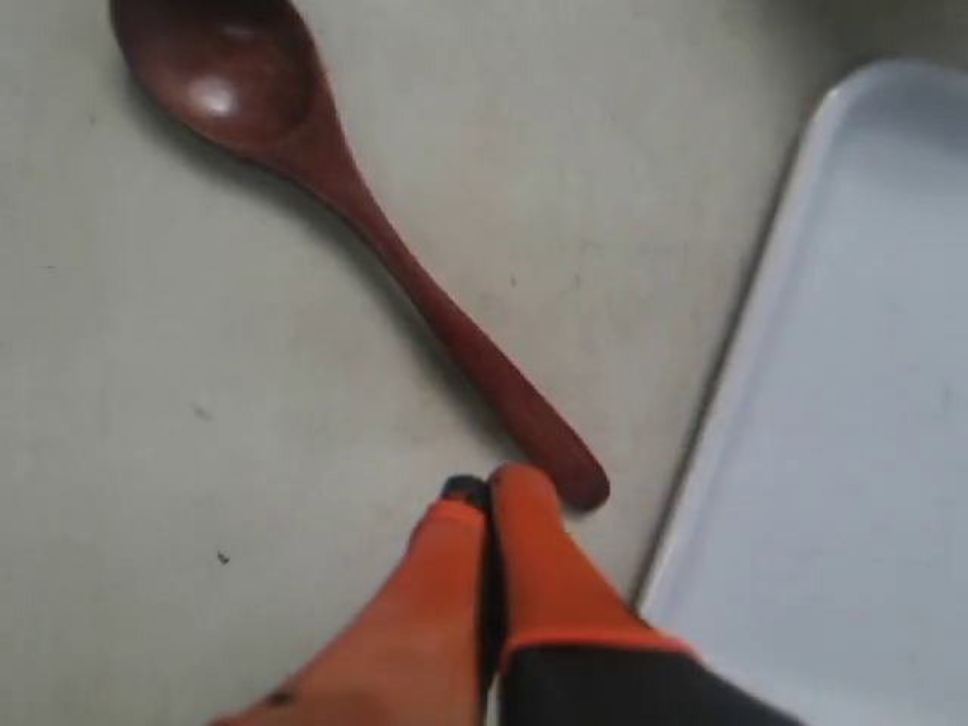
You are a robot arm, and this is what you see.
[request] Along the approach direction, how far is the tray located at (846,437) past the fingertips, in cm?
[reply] 9.4 cm
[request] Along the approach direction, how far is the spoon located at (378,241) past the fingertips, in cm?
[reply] 8.4 cm
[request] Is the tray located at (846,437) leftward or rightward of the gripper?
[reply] right
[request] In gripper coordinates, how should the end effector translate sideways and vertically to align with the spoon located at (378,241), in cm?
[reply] left by 2.7 cm, up by 2.9 cm
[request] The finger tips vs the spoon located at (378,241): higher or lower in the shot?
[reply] lower
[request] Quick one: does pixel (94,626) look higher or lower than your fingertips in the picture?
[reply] lower
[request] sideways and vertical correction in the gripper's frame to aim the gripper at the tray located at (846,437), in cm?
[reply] right by 10.7 cm, down by 3.3 cm
